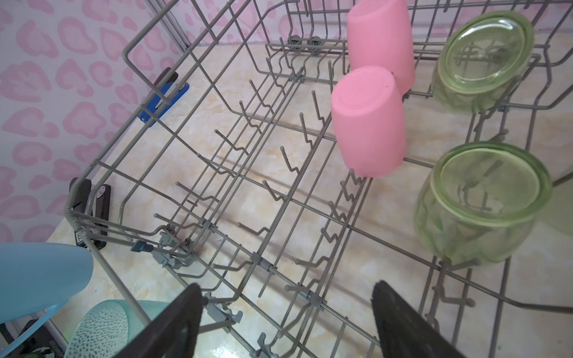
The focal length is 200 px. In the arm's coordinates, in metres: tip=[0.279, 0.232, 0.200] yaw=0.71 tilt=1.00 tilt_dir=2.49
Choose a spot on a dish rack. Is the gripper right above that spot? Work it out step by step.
Dish rack: pixel (305, 60)
Where the gripper would land: (327, 295)
Error right in the picture ≈ 0.001 m
Error up in the picture ≈ 0.394 m
Picture right, in the arm's axes = (cos(yaw), sin(yaw)) = (cos(0.71), sin(0.71)) = (0.758, 0.652)
Picture up, in the arm's axes = (-sin(yaw), cos(yaw)) = (-0.652, 0.758)
Move = error right × picture right + error up × picture up = 0.001 × (0.758, 0.652) + 0.394 × (-0.652, 0.758) = (-0.256, 0.299) m
New position = tip + move = (0.279, 0.232) + (-0.256, 0.299) = (0.023, 0.531) m
Length of the move = √((-0.256)² + 0.299²) = 0.394 m
Lined up (within 0.02 m)? 0.394 ≥ 0.02, so no
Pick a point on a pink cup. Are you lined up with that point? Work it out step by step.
Pink cup: pixel (380, 42)
Where the gripper would land: (327, 295)
Error right in the picture ≈ 0.099 m
Error up in the picture ≈ 0.232 m
Picture right, in the arm's axes = (cos(yaw), sin(yaw)) = (cos(0.71), sin(0.71)) = (0.758, 0.652)
Picture up, in the arm's axes = (-sin(yaw), cos(yaw)) = (-0.652, 0.758)
Move = error right × picture right + error up × picture up = 0.099 × (0.758, 0.652) + 0.232 × (-0.652, 0.758) = (-0.076, 0.240) m
New position = tip + move = (0.279, 0.232) + (-0.076, 0.240) = (0.203, 0.472) m
Length of the move = √((-0.076)² + 0.240²) = 0.252 m
Lined up (within 0.02 m)? 0.252 ≥ 0.02, so no
